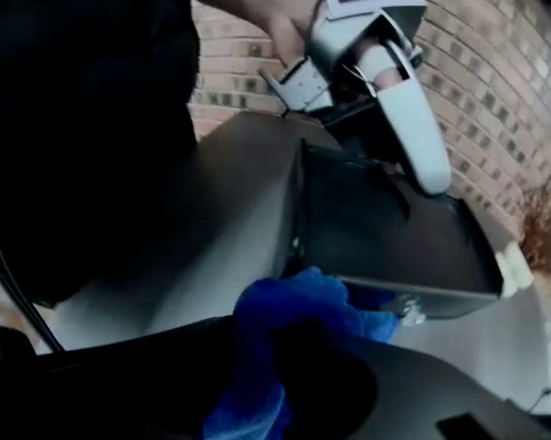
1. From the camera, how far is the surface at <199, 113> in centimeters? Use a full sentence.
By my estimate, the surface at <199, 113> is 59.4 cm from the camera.
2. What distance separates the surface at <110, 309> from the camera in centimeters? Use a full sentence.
From where the picture was taken, the surface at <110, 309> is about 10.7 cm away.
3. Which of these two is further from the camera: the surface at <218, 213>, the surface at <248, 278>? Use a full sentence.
Depth comparison of the surface at <218, 213> and the surface at <248, 278>: the farther is the surface at <218, 213>.
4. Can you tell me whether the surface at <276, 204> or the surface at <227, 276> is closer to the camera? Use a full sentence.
Out of the surface at <276, 204> and the surface at <227, 276>, closest to the camera is the surface at <227, 276>.
